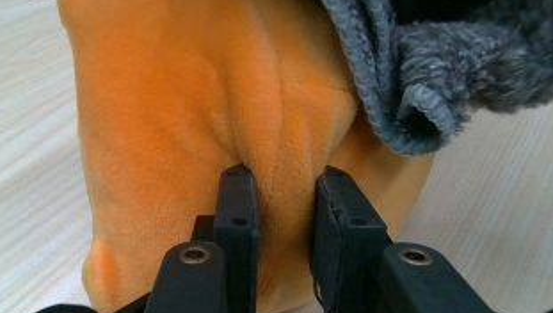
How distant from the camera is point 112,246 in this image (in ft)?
0.362

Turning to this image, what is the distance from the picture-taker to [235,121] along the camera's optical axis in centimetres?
9.8

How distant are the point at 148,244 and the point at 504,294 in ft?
0.499

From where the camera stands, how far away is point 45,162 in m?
0.197

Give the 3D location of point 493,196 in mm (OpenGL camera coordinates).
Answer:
(112, -21, -207)

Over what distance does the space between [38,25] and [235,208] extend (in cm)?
29.0

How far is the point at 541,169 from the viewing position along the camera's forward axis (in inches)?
8.80

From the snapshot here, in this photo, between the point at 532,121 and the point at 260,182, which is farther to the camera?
the point at 532,121

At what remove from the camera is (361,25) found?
102 mm

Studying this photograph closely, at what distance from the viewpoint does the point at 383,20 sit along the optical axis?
0.102m

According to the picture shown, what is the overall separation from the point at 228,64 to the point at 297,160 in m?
0.030

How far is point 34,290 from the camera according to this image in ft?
0.496

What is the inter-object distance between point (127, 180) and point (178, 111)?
2.5cm

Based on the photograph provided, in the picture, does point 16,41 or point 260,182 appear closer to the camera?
point 260,182

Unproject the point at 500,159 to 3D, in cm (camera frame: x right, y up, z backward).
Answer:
(12.6, -0.2, -22.7)

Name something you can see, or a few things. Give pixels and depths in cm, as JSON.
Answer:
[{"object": "orange plush", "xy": [228, 98], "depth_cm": 9.9}]

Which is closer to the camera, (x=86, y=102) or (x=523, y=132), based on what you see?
(x=86, y=102)

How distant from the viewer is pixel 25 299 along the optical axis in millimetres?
148
